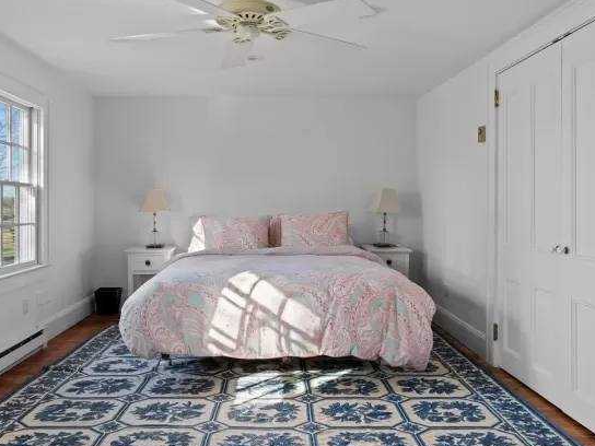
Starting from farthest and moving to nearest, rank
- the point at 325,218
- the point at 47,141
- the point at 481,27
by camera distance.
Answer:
1. the point at 325,218
2. the point at 47,141
3. the point at 481,27

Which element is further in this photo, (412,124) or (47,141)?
(412,124)

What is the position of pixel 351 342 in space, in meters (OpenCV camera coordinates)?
(0.34, 0.76, 3.28)

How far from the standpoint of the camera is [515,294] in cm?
342

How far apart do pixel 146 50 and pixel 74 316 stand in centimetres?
259

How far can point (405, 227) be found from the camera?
559 cm

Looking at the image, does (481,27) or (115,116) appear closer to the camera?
(481,27)

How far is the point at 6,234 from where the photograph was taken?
372 cm

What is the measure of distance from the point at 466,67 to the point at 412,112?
4.32 ft

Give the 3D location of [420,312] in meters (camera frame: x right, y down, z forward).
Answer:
(0.78, 0.56, 3.30)

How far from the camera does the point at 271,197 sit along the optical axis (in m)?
5.54

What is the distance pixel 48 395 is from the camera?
302cm

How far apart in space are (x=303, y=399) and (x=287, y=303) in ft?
1.98

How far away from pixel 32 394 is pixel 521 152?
3347 millimetres

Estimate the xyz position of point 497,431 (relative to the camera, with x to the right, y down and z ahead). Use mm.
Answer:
(980, 1024, 2572)

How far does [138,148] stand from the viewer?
216 inches

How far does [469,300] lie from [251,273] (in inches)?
72.6

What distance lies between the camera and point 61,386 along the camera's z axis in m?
3.18

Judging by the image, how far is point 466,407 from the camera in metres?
2.89

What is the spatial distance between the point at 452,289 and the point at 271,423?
2532 mm

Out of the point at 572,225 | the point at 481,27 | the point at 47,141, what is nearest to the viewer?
the point at 572,225

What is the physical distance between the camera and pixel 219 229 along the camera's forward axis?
4.97 m

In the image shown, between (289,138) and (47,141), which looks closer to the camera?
(47,141)
